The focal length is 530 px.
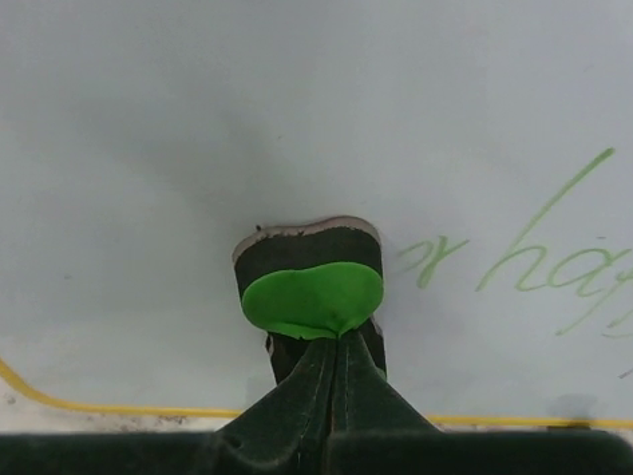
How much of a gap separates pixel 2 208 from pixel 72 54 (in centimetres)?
5.5

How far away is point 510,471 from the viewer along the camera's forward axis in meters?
0.030

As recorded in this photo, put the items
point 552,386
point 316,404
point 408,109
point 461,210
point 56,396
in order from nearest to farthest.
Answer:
1. point 316,404
2. point 408,109
3. point 461,210
4. point 552,386
5. point 56,396

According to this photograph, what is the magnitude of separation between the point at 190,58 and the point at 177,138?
2.1 cm

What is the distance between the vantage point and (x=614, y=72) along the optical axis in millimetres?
101

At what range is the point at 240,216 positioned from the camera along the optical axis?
5.46 inches

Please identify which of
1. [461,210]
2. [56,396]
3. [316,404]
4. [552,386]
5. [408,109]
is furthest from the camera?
[56,396]

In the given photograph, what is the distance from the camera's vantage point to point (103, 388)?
0.220m

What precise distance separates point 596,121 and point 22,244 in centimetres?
15.0

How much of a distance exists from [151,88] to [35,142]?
1.30 inches

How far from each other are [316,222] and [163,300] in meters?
0.062

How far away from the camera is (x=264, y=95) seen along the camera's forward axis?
0.111 m

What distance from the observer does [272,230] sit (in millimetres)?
139

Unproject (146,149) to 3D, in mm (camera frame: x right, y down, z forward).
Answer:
(-38, -20, 123)

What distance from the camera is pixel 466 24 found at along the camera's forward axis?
0.316 ft

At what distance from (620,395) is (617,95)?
0.529 feet

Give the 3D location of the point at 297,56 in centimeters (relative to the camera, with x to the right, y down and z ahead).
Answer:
(-0.3, -3.4, 10.4)

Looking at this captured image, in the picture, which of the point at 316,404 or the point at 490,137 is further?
the point at 490,137

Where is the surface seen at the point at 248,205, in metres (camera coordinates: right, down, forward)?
(-0.017, -0.008, 0.135)

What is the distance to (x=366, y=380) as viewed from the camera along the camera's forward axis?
10.3cm

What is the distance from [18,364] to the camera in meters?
0.207

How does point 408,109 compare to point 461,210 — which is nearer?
point 408,109
